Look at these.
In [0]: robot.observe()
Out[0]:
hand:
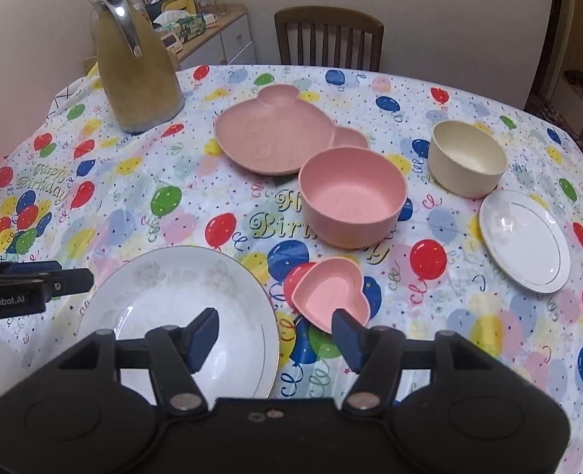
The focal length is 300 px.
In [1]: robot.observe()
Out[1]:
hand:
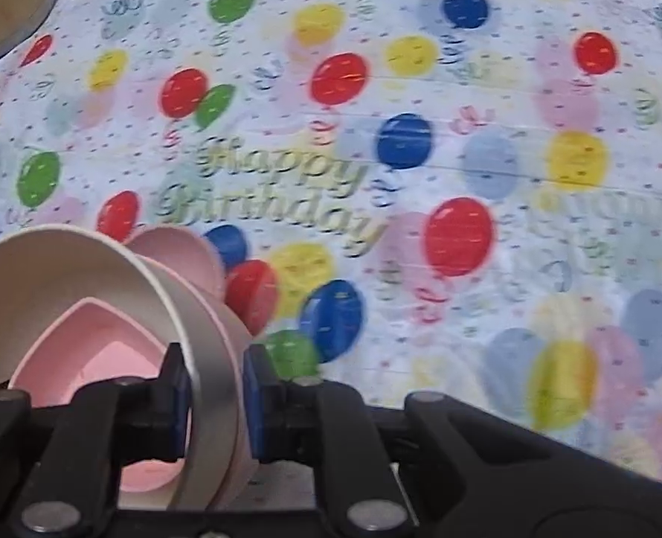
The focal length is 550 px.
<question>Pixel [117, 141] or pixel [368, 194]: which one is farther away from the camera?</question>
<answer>pixel [117, 141]</answer>
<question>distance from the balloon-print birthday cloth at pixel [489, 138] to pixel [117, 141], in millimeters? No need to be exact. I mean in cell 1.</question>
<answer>283</answer>
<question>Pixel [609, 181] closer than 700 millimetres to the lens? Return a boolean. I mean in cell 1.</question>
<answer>True</answer>
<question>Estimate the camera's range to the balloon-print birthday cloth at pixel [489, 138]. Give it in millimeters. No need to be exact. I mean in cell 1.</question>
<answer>348</answer>
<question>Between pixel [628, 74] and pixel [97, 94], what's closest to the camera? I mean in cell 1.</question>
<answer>pixel [628, 74]</answer>
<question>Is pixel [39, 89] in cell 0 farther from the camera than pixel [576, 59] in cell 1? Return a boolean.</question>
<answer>True</answer>
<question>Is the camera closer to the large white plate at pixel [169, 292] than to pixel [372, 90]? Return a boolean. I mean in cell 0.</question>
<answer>True</answer>
